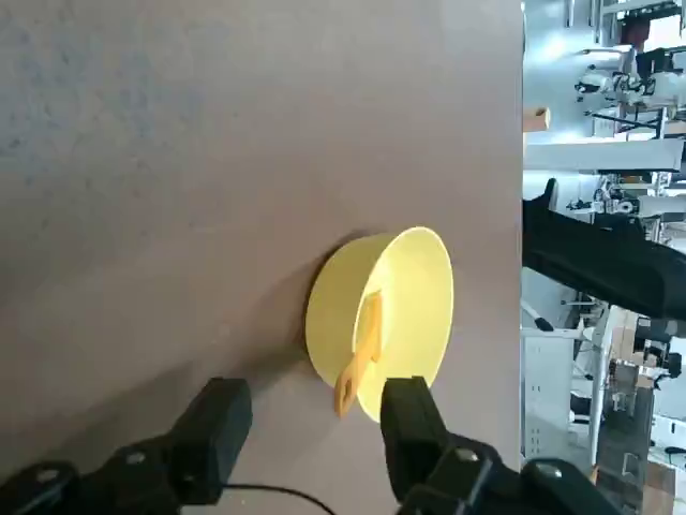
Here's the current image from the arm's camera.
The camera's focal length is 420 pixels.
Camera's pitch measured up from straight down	52°
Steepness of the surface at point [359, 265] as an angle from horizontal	76°
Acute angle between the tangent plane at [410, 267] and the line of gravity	14°
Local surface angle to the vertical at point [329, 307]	14°
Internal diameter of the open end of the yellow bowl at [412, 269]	10.9 centimeters
